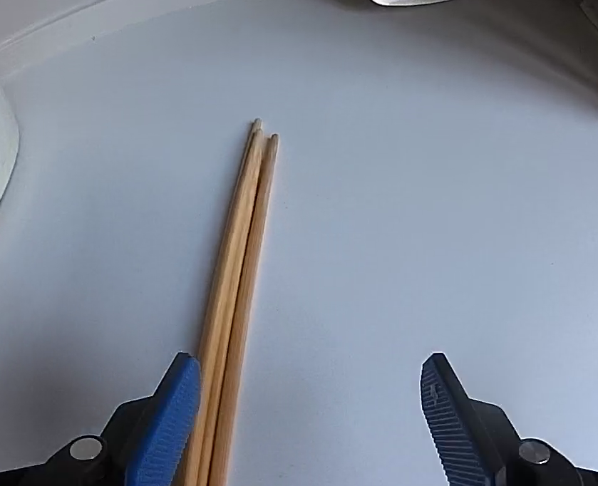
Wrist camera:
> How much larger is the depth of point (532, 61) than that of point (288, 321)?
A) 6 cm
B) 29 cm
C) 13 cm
A
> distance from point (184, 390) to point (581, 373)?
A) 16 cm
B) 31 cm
A
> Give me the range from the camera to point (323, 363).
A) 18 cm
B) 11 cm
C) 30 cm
A
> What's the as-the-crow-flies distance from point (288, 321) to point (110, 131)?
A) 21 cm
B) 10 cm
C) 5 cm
A
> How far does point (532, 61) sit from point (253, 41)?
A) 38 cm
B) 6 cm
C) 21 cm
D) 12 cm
C
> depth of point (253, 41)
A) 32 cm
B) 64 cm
A
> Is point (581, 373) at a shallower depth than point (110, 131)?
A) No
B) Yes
B
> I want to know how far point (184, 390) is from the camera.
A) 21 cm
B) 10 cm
B
